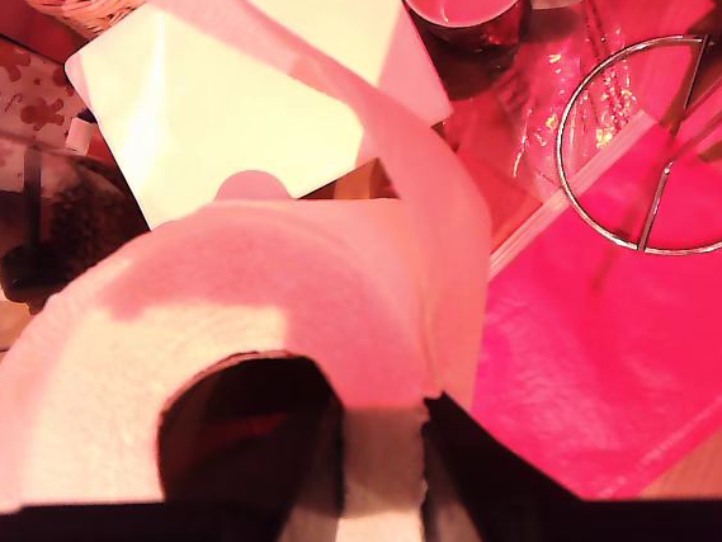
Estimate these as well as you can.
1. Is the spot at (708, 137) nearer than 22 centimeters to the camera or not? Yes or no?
No.
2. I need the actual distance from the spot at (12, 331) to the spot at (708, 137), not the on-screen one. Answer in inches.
My estimate is 22.1 inches.
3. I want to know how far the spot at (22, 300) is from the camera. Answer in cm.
That's 45.5 centimeters.
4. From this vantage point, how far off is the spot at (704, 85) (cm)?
35.5 centimeters from the camera.
